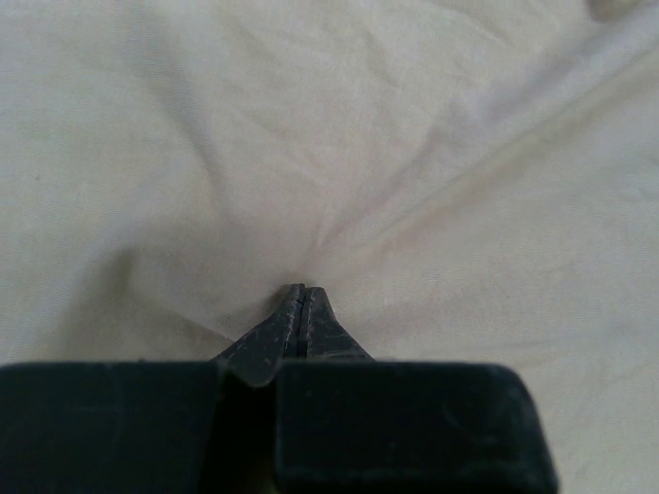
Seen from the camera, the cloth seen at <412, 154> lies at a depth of 159mm.
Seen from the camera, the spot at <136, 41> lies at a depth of 145mm.
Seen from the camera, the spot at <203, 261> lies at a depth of 141mm.
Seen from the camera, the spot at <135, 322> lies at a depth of 139mm.
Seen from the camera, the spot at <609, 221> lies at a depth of 171mm.
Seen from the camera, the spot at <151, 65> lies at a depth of 146mm.
